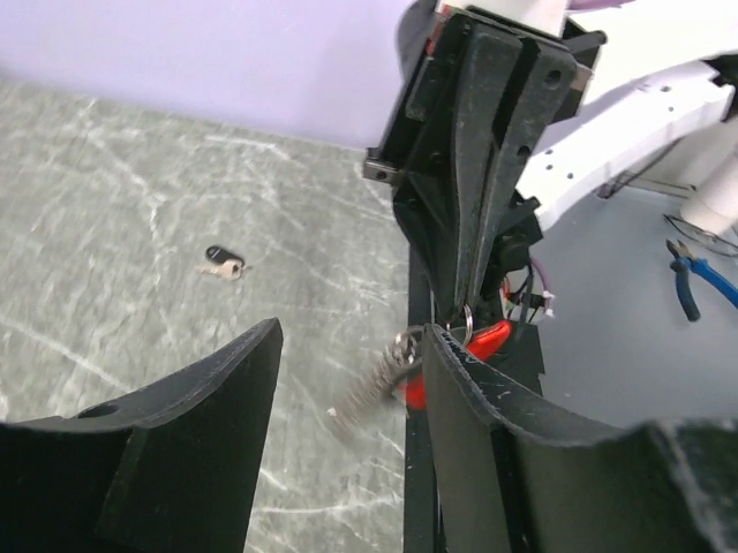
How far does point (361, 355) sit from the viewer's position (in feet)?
1.573

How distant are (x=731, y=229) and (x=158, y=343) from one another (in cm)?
89.2

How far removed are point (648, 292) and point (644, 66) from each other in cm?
38.9

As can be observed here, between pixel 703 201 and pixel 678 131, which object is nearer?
pixel 678 131

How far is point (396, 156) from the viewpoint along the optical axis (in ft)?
0.804

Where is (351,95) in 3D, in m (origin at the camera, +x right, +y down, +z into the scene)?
(-0.025, -0.283, 0.690)

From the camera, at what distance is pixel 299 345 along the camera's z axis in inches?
18.61

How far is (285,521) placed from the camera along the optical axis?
14.50 inches

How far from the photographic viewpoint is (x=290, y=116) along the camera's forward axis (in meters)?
0.724

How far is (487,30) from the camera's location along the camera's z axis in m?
0.180

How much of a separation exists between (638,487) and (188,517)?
0.072 m

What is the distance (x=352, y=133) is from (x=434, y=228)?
22.01 inches

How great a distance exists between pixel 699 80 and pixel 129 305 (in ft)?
1.926

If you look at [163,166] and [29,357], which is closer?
[29,357]

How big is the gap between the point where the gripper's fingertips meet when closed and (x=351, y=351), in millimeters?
335

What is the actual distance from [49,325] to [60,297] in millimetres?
33

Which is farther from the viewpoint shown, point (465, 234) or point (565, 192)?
point (565, 192)

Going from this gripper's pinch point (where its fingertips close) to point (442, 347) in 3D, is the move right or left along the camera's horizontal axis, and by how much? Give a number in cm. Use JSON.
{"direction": "right", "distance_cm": 2.6}

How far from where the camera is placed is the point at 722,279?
647mm

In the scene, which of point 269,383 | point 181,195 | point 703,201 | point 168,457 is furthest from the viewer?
point 703,201

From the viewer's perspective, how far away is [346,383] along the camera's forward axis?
456 millimetres

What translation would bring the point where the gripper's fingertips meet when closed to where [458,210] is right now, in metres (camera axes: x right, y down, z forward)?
(0.046, -0.048, 0.050)

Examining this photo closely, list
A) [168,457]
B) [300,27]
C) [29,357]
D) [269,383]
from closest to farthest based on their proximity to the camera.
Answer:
[168,457] → [269,383] → [29,357] → [300,27]

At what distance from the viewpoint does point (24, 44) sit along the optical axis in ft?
2.176

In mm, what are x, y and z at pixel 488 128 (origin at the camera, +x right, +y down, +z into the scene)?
(52, -66, 195)

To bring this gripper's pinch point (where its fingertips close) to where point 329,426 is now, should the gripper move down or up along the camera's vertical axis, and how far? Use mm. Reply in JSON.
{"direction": "down", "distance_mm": 121}

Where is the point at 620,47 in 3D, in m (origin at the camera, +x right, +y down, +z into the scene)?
(0.177, -0.162, 0.313)
